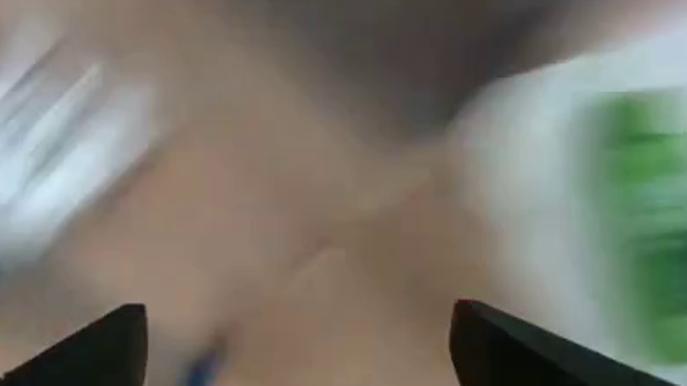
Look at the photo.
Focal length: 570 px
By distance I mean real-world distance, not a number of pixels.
Q: So how far is pixel (561, 346) from pixel (288, 27)?
A: 196 mm
Q: I'd like the distance from the camera to pixel (76, 383).
A: 68 mm
Q: Which is the more faraway one, pixel (561, 346) or pixel (622, 148)?
A: Pixel (622, 148)
Q: camera to pixel (62, 217) distance pls
A: 240 mm
Q: Give the depth of pixel (504, 259) relative to the camera.
A: 246 mm
